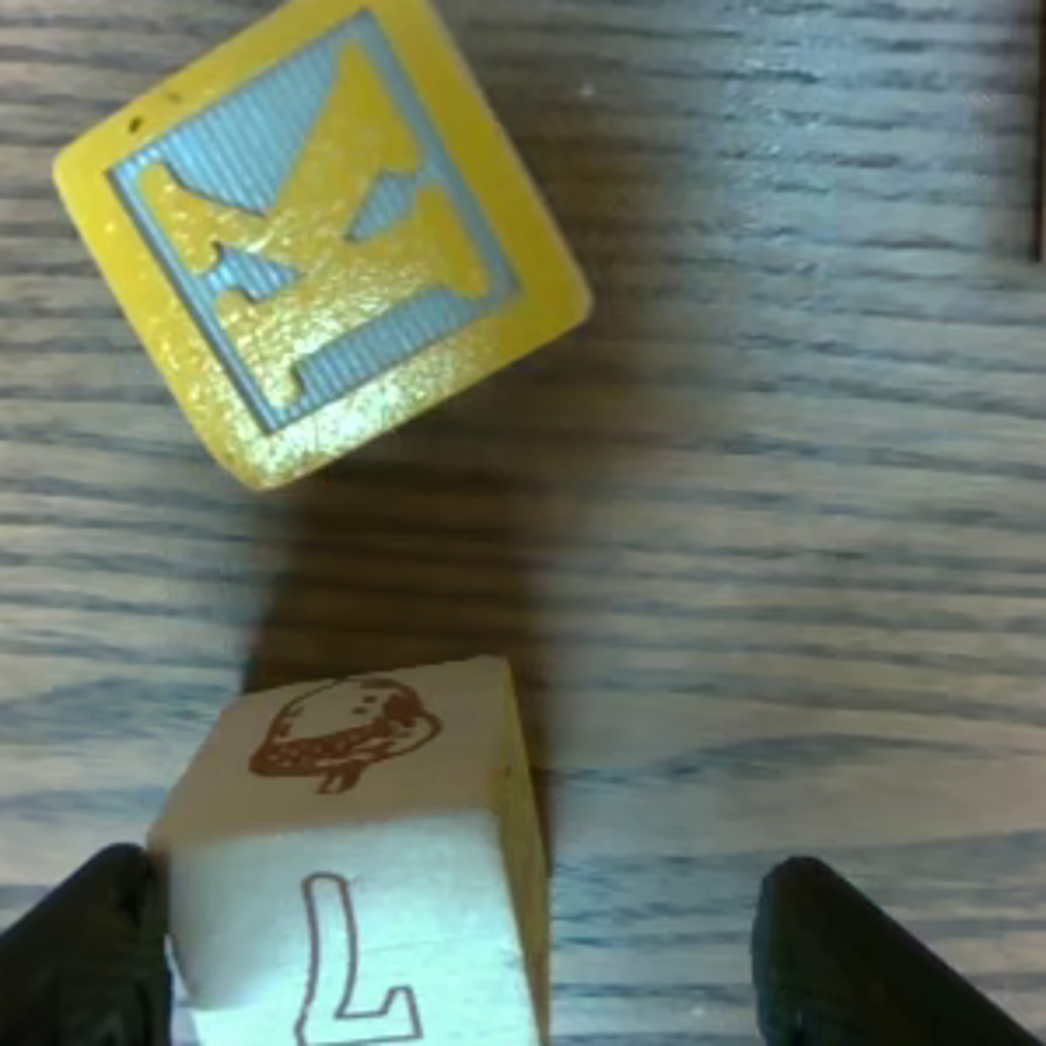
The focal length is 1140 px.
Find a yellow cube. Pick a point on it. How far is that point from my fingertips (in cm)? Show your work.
Where the fingertips would meet: at (487, 912), depth ≈ 9.5 cm
Yellow cube: at (302, 197), depth ≈ 8.1 cm
Ahead = object depth − fingertip depth = 8.1 − 9.5 = -1.4 cm
Right of the fingertips ≈ -1.3 cm
Down from the fingertips ≈ -5.6 cm
Straight-line distance = √(ahead² + right² + down²) = √((-1.4)² + (-1.3)² + (-5.6)²) = 5.9 cm
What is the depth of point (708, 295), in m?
0.111
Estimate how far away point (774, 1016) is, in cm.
9.1
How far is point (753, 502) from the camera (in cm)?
11.6
